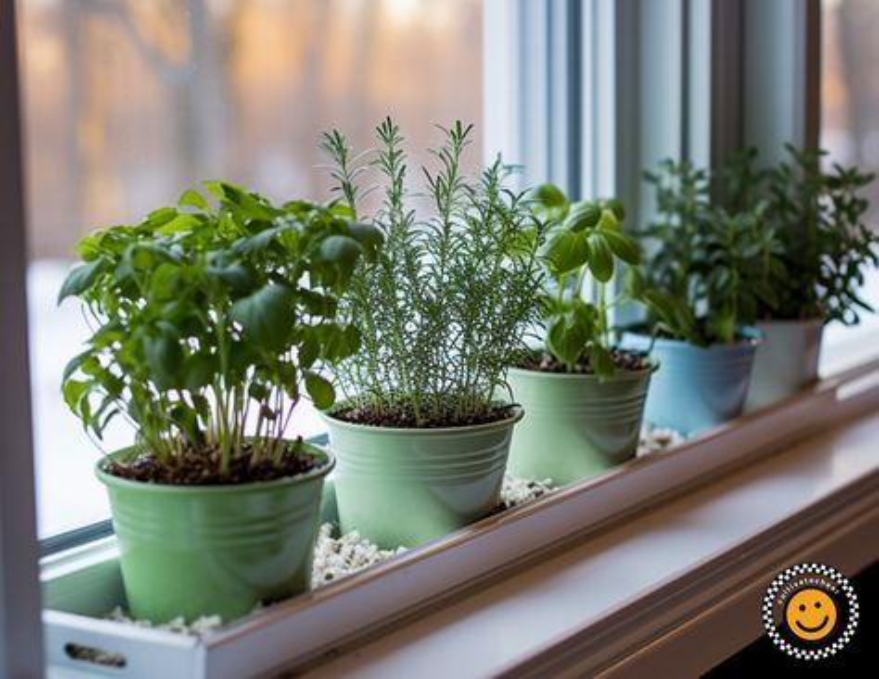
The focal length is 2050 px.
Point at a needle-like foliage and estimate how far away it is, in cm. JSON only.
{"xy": [438, 286], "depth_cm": 136.7}
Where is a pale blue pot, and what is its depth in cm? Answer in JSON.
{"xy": [696, 381], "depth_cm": 168.6}
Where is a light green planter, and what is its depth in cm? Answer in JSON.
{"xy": [214, 542], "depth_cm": 120.5}
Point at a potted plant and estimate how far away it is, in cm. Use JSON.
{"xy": [212, 390], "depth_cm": 125.8}
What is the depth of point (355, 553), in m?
1.362
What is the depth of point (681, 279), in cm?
175.9
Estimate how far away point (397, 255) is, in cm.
136.0
